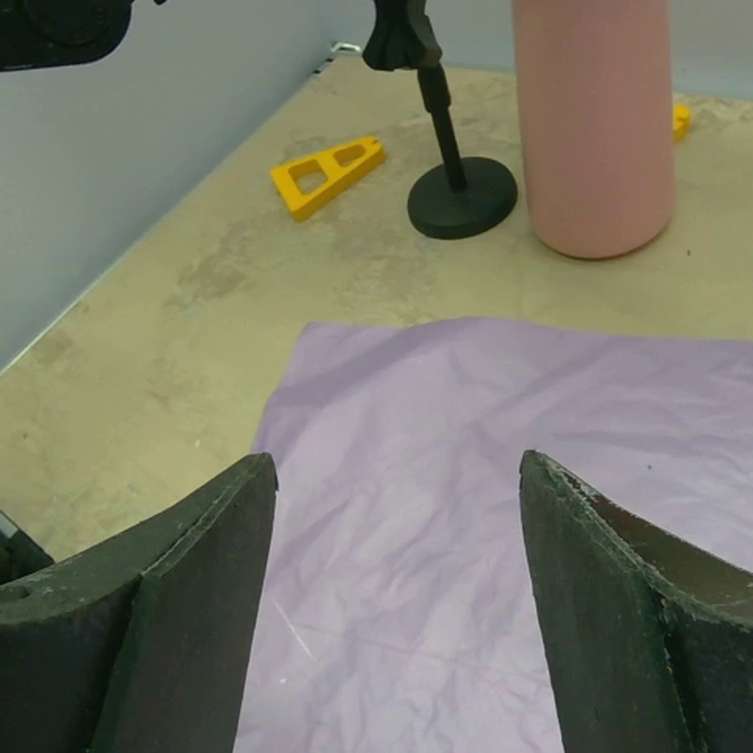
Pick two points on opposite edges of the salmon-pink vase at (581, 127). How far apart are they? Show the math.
Real size ≈ 11.1 cm
Edges: (522, 131), (672, 123)
Size in the image = √((672 - 522)² + (131 - 123)²) = 150 px
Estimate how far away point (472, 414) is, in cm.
52.4
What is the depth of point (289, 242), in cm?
72.1
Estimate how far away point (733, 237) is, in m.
0.564
